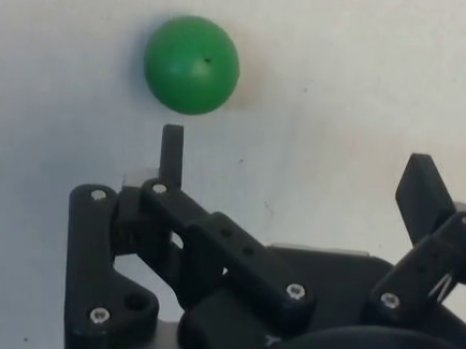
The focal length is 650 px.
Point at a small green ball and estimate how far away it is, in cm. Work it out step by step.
Location: (191, 63)
Opposite edges: (192, 16), (192, 114)
Size in the image = 114 - 16 = 98 px
Actual size ~ 4.2 cm
Distance from the camera = focal length * actual size / size in the image = 650 * 4.2 / 98 = 27.9 cm
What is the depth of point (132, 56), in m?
0.320
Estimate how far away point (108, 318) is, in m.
0.140
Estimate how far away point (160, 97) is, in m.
0.298
